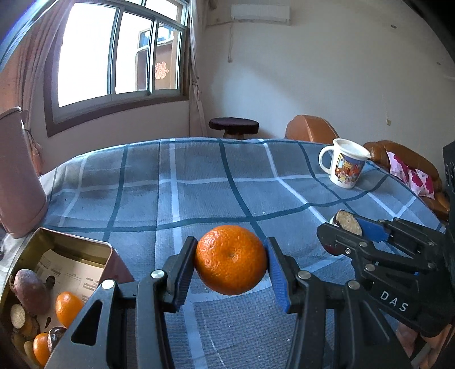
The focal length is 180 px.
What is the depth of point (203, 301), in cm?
13.8
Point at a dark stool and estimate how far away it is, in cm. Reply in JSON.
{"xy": [233, 126], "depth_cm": 188.7}
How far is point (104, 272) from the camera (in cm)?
10.2
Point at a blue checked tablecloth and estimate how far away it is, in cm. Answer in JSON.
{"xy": [198, 184], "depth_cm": 29.8}
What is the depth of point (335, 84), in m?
1.677
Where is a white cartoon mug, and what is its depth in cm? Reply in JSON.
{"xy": [345, 163], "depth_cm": 31.6}
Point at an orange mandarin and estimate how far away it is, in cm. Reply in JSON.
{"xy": [231, 260], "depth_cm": 9.3}
